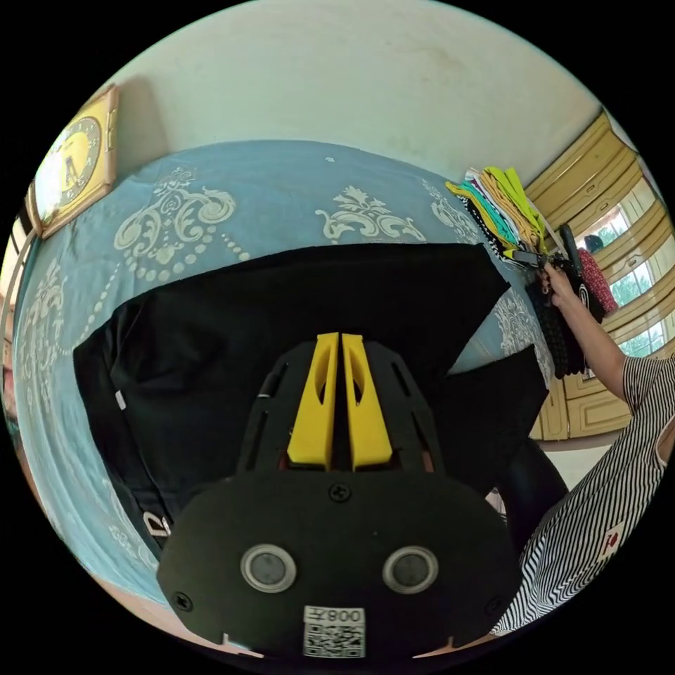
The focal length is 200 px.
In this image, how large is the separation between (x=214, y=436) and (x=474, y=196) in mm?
1343

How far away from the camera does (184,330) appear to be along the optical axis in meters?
0.237

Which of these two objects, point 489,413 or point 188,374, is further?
point 489,413

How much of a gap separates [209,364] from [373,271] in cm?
34.0

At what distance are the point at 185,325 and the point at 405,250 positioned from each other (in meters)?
0.495

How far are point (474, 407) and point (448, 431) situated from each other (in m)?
0.105

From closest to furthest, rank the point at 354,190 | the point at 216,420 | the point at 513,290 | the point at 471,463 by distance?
1. the point at 216,420
2. the point at 471,463
3. the point at 354,190
4. the point at 513,290

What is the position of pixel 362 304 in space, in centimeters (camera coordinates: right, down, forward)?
(4.2, -7.0, 35.5)

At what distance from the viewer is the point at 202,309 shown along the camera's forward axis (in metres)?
0.251

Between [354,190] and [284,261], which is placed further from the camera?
[354,190]

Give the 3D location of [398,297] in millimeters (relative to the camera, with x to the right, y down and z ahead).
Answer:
(122, -94, 392)

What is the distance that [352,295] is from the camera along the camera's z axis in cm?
35.2

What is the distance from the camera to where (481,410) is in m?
0.379

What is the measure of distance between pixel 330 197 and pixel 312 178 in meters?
0.099

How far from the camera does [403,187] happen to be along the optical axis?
0.600m

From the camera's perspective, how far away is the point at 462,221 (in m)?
0.698

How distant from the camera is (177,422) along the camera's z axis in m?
0.201

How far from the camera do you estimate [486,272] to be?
580 mm

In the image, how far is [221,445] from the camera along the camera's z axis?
214 mm

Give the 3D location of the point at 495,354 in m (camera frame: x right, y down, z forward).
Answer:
(0.456, 0.033, 0.471)

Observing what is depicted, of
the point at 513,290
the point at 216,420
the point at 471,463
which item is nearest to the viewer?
the point at 216,420

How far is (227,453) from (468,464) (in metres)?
0.458
